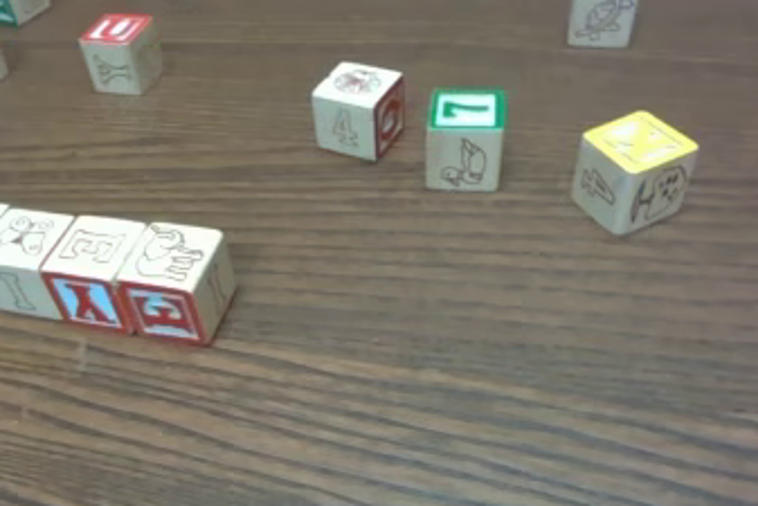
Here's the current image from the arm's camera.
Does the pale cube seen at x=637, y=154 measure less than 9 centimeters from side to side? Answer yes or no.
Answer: yes
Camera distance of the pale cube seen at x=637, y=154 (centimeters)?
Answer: 26.0 centimeters
